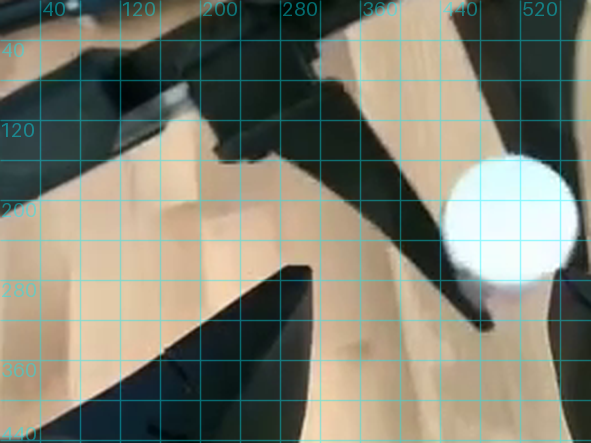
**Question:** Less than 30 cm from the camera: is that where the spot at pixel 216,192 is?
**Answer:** no

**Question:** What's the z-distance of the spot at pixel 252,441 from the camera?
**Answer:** 7.6 cm

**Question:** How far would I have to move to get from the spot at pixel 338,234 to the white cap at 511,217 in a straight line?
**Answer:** 30.1 cm

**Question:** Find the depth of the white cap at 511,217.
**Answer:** 14.5 cm

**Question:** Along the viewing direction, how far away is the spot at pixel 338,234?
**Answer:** 44.6 cm

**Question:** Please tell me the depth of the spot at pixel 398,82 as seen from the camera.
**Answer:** 42.0 cm

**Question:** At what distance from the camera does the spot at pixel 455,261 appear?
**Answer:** 14.7 cm

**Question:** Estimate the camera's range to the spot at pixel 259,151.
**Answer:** 15.3 cm

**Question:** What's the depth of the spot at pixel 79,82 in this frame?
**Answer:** 14.4 cm

